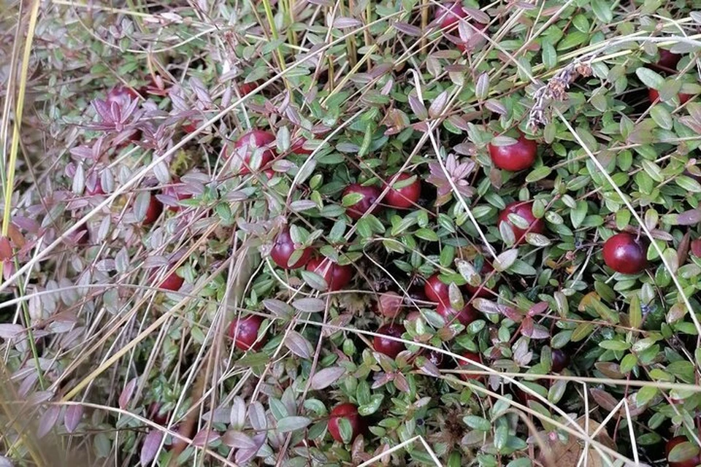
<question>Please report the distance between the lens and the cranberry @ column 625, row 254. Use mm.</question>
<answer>About 246 mm.</answer>
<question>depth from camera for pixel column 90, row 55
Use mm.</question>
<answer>About 329 mm.</answer>
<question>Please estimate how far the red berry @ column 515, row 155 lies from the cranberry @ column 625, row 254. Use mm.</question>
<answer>About 38 mm.</answer>
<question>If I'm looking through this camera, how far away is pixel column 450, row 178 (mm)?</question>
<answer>About 256 mm.</answer>
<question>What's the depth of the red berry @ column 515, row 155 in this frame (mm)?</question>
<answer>About 256 mm.</answer>
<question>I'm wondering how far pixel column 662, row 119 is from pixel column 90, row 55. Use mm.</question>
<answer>About 186 mm.</answer>
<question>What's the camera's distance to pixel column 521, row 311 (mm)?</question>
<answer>About 249 mm.</answer>
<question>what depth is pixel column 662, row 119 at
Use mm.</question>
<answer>About 248 mm.</answer>
